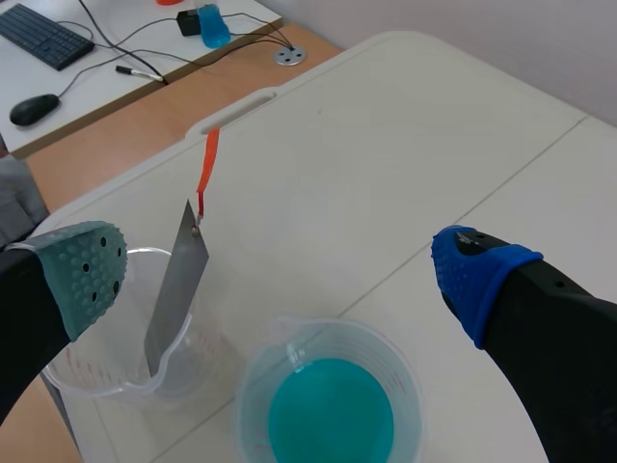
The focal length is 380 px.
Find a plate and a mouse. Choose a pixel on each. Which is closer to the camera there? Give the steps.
Plate: pixel (176, 289), depth ≈ 22.4 cm
Mouse: pixel (34, 107), depth ≈ 79.3 cm
Compare the depths: 22.4 < 79.3
Closer to the camera: plate
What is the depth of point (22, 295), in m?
0.077
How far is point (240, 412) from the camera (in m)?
0.265
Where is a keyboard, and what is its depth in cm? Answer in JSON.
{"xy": [40, 34], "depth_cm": 97.1}
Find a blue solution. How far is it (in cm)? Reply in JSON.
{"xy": [329, 414], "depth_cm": 24.6}
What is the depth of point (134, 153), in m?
0.729
